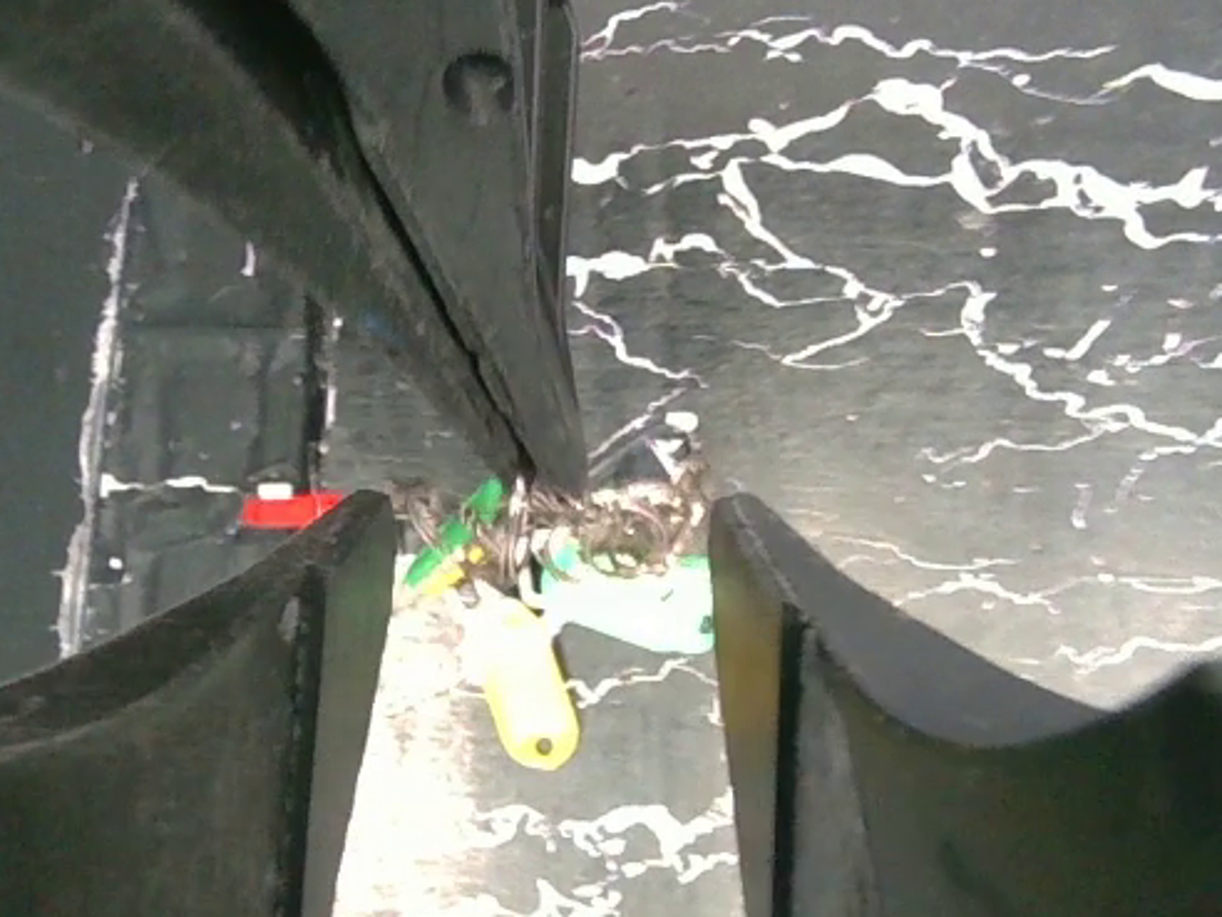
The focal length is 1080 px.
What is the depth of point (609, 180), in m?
0.351
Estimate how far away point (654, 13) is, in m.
0.362
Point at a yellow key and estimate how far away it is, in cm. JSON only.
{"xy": [525, 679], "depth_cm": 31.1}
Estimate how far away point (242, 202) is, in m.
0.123
